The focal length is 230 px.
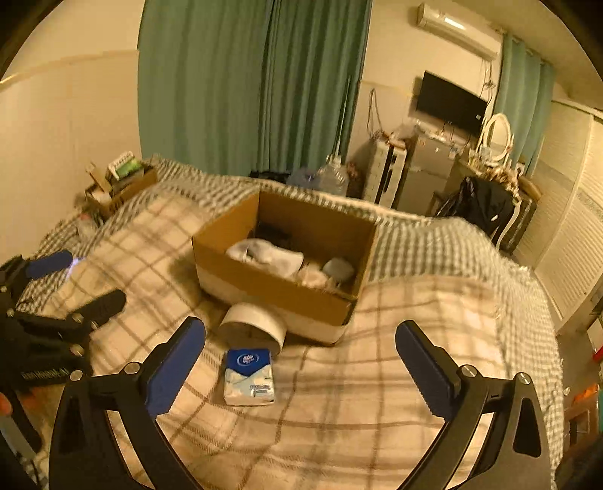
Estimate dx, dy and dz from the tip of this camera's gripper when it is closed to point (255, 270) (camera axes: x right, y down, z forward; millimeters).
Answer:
(-51, -18, 121)

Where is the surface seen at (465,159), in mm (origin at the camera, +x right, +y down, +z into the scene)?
(1593, -906, 1702)

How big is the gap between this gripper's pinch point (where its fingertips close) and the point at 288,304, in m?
0.133

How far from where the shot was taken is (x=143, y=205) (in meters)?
0.405

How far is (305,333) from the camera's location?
0.283 metres

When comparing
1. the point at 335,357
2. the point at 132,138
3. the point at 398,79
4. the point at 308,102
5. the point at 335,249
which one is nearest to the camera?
the point at 335,357

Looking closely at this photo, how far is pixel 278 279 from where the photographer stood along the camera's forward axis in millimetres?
246

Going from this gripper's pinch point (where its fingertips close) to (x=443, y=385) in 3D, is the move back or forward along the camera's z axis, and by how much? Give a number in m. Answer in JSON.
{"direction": "back", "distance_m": 0.071}

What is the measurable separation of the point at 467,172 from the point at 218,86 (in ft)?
6.989

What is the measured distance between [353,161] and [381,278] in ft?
6.789

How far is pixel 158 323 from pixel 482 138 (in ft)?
8.773

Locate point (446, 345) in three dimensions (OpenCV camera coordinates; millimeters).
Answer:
(184, 117, 235)

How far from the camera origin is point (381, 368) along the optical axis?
8.80 inches

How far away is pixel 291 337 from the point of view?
0.306 meters

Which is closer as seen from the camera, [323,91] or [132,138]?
[132,138]

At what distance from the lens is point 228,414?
196 mm

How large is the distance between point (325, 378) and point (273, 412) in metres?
0.066

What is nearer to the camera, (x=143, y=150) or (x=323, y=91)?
(x=143, y=150)

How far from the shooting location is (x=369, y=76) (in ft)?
5.360

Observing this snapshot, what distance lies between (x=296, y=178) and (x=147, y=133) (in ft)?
4.466

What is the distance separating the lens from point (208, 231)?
30.3 cm

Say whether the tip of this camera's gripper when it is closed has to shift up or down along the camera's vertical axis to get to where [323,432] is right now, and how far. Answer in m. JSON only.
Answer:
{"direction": "down", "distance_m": 0.127}

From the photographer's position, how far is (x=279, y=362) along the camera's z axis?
26.9 cm

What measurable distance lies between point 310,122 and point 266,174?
2.330 feet

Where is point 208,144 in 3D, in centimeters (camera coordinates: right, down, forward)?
(-62.1, -73.4, 135.6)

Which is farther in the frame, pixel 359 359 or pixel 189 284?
pixel 189 284

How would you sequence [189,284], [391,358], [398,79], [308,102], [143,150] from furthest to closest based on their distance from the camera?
[308,102] > [398,79] > [143,150] > [189,284] > [391,358]
